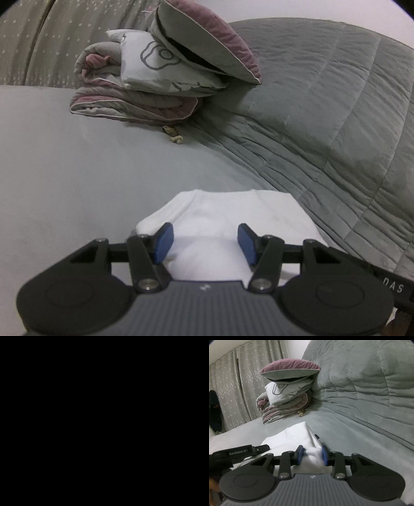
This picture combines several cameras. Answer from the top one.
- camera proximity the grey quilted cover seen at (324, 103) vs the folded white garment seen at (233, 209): the folded white garment
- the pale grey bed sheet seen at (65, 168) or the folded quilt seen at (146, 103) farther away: the folded quilt
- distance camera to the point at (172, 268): 126 mm
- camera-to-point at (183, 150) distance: 482 mm
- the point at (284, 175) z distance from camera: 450 mm
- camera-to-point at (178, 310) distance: 48 mm
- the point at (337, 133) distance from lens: 357 mm
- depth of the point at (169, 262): 129 mm
